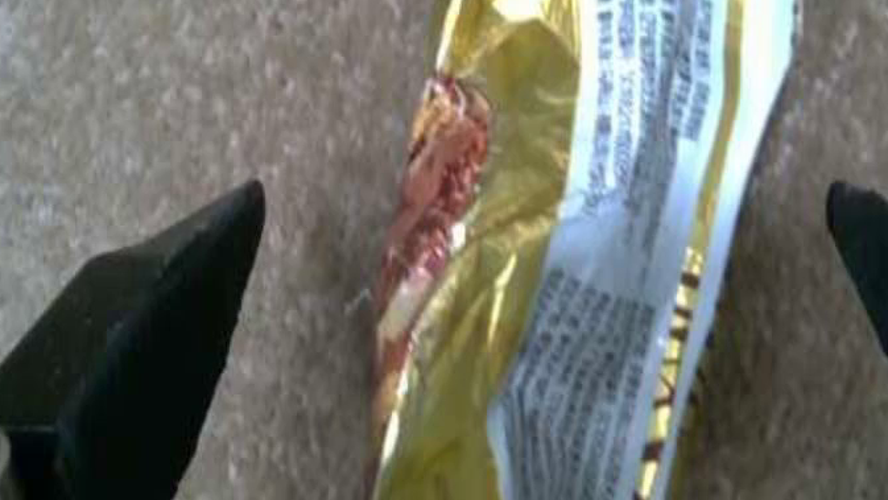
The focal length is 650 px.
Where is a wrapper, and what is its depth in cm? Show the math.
Pixel: (593, 153)
Edge pixels: (410, 137), (746, 188)
Size in the image = sqrt((746 - 410)^2 + (188 - 137)^2) = 340 px
True size: about 6.1 cm
Depth = focal length * true size / size in the image = 650 * 6.1 / 340 = 11.7 cm
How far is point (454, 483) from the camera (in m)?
0.097
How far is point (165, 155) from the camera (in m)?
0.140
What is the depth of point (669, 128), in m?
0.113
